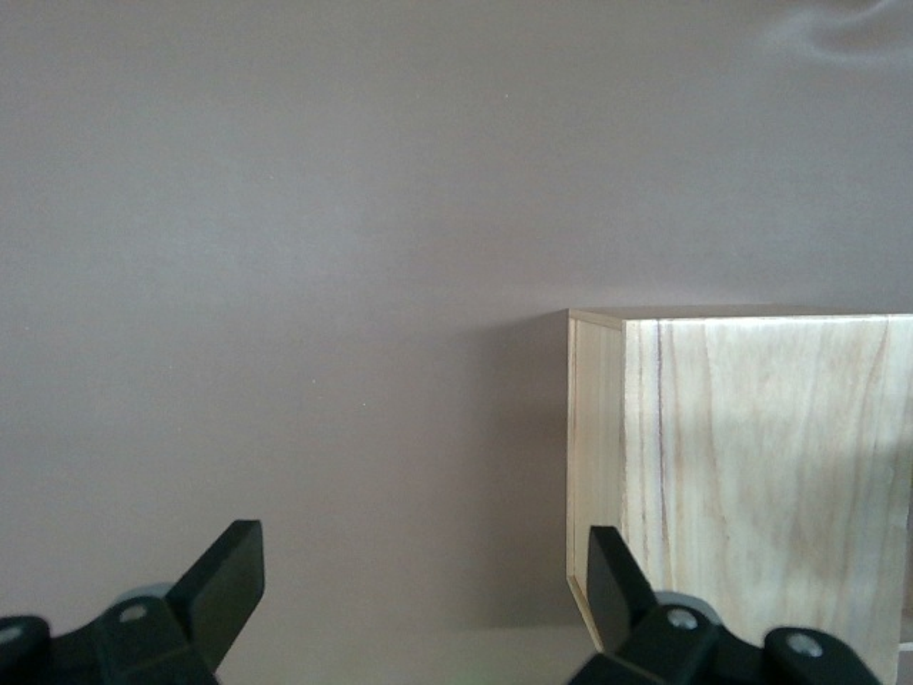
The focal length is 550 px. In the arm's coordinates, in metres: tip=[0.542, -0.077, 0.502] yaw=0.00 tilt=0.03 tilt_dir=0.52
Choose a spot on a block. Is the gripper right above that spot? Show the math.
Block: pixel (739, 435)
Where the gripper would land: (441, 370)
Gap right in the image ≈ 0.257 m
Gap up in the image ≈ -0.038 m
Image right, in the arm's axes = (cos(yaw), sin(yaw)) = (cos(0.00), sin(0.00)) = (1.000, 0.000)
Image up, in the arm's axes = (-sin(yaw), cos(yaw)) = (0.000, 1.000)
Move = gap right · image right + gap up · image up = 0.257 · (1.000, 0.000) + (-0.038) · (0.000, 1.000) = (0.257, -0.038) m
New position = tip + move = (0.542, -0.077) + (0.257, -0.038) = (0.799, -0.115) m
Distance to move = √(0.257² + (-0.038)²) = 0.260 m
Lined up (within 0.02 m)? 0.260 ≥ 0.02, so no
